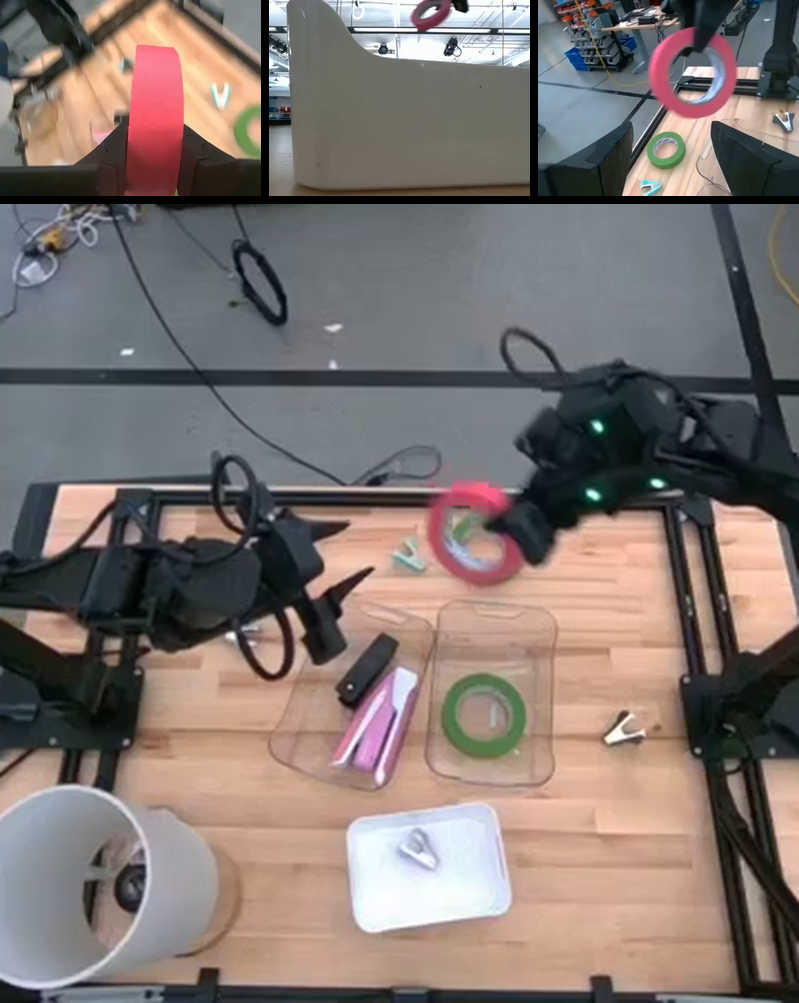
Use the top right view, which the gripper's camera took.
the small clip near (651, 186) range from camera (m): 0.47
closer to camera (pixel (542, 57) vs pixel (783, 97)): pixel (783, 97)
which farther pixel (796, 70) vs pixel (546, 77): pixel (546, 77)
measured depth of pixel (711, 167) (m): 0.49
